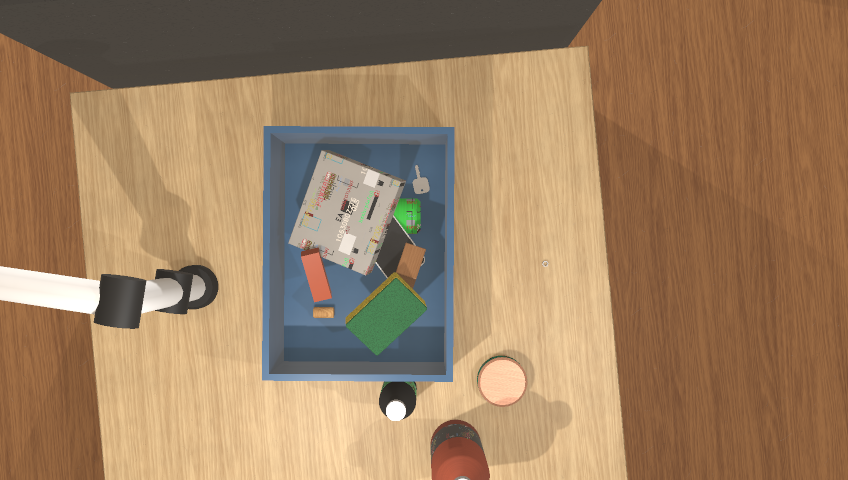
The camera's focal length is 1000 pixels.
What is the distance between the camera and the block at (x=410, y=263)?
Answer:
approximately 5.3 feet
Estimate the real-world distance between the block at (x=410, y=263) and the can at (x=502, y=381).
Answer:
approximately 0.9 feet
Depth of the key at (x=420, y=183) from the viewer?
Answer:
approximately 5.7 feet
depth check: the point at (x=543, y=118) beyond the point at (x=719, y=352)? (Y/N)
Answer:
N
